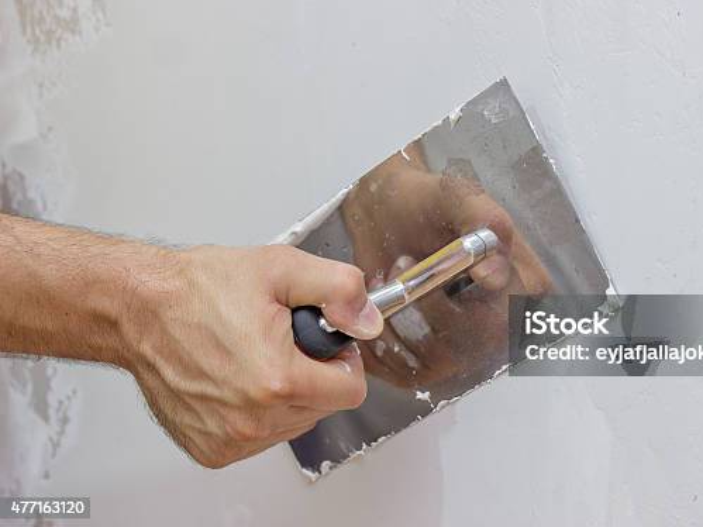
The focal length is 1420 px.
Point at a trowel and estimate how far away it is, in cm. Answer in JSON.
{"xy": [441, 265], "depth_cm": 69.1}
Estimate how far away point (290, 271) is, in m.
0.641
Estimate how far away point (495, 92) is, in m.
0.704
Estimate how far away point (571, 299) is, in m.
0.693
